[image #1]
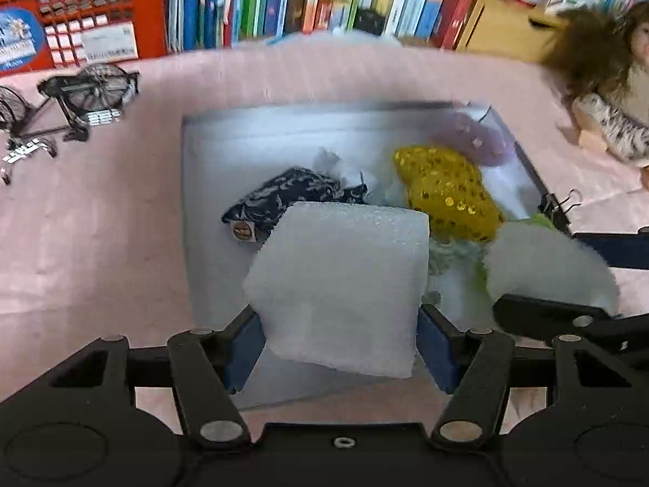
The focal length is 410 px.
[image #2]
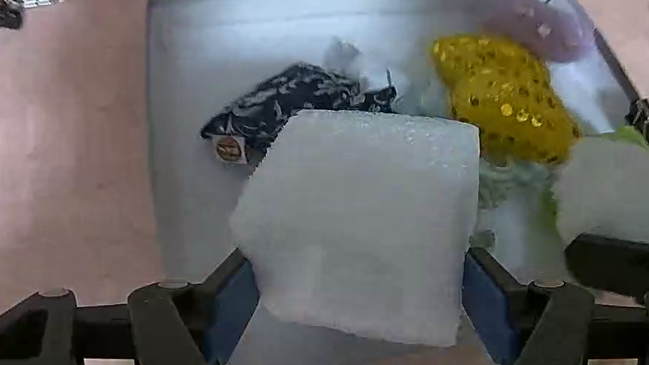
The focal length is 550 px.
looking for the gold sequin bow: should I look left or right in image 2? Right
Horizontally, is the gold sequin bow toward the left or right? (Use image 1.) Right
